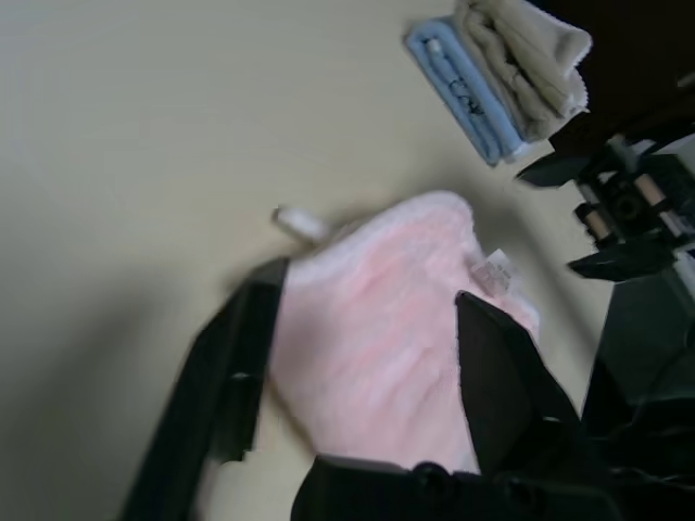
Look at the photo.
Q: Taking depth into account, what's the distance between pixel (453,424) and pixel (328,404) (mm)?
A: Close to 81 mm.
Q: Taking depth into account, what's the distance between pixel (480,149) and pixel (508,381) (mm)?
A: Close to 360 mm.
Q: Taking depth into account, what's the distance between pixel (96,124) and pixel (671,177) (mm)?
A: Close to 325 mm.
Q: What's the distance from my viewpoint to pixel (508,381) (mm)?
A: The camera is 90 mm from pixel (508,381).
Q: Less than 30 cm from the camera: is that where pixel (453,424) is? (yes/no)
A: Yes.
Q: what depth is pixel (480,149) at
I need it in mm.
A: I'd say 410 mm.
